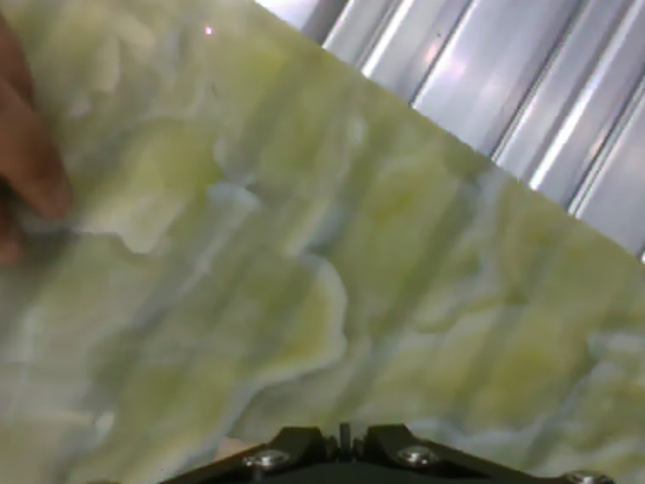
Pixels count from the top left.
The camera is separated from the spot at x=613, y=256 by 0.303 m.
In this image, the depth of the spot at x=186, y=21 is roughly 0.264 m.
In camera coordinates, the spot at x=181, y=418 has a depth of 0.276 m.
